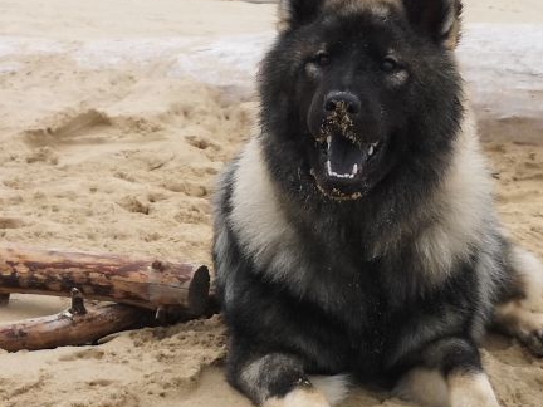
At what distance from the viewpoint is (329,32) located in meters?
3.77

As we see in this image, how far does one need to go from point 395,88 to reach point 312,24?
1.47ft

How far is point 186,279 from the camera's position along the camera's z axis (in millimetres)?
4157

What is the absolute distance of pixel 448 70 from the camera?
3856 mm

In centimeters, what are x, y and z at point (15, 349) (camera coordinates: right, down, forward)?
(-96, 55, 392)

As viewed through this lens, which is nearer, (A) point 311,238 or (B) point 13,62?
(A) point 311,238

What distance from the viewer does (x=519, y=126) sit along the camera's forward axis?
6.35 metres

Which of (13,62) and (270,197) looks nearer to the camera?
(270,197)

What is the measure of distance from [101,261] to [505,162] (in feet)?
10.0

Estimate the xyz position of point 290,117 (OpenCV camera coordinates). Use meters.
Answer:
(0.07, -0.32, 3.83)

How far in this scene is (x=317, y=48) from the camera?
12.4 feet

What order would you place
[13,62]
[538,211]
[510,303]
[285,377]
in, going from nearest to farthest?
1. [285,377]
2. [510,303]
3. [538,211]
4. [13,62]

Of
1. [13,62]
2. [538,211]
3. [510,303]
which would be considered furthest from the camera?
[13,62]

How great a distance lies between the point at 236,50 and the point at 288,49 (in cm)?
327

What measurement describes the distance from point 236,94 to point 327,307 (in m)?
3.21

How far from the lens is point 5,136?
6322mm

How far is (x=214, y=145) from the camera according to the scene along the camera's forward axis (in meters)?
6.42

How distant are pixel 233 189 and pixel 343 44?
0.93 meters

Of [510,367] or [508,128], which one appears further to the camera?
[508,128]

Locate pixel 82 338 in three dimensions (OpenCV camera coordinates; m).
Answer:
(-0.74, 0.53, 4.07)

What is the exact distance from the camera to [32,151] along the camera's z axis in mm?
6216

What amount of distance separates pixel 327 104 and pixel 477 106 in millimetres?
3124

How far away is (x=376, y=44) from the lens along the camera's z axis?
3.72 m
